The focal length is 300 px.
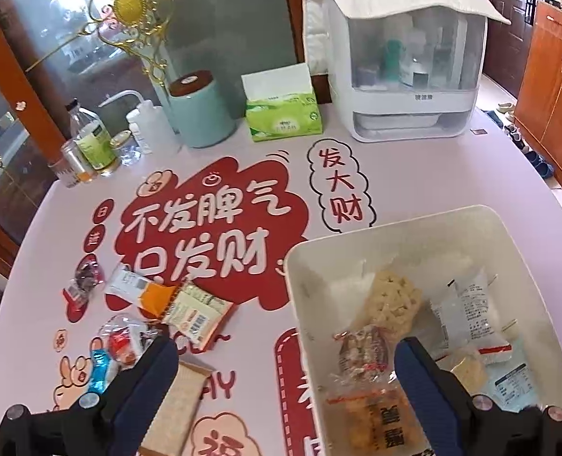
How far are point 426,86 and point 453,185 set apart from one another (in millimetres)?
164

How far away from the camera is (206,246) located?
41.0 centimetres

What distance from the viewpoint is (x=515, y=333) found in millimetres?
233

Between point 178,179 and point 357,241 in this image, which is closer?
point 357,241

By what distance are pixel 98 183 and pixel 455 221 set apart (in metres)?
0.677

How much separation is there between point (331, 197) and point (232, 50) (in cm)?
38.0

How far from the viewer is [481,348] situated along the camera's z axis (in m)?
0.215

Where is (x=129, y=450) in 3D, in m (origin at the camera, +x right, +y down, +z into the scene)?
(-0.044, 0.062, 0.057)

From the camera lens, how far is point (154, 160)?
1.889 ft

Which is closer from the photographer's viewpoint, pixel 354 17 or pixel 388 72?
pixel 354 17

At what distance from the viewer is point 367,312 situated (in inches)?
11.14

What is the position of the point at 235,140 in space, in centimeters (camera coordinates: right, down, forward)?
(-8.8, -17.2, 55.7)

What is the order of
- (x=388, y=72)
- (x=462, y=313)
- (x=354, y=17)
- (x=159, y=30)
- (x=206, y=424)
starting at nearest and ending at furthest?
(x=462, y=313), (x=206, y=424), (x=354, y=17), (x=388, y=72), (x=159, y=30)

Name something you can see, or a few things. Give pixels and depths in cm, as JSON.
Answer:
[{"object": "pink tablecloth", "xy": [452, 175], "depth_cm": 42.0}, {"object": "white bin", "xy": [386, 228], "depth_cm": 27.8}, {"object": "tan wafer bar", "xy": [173, 411], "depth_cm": 26.1}]

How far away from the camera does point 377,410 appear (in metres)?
0.209

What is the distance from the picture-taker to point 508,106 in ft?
5.704

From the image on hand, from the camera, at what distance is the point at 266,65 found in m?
0.563

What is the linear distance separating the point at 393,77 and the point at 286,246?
1.010ft
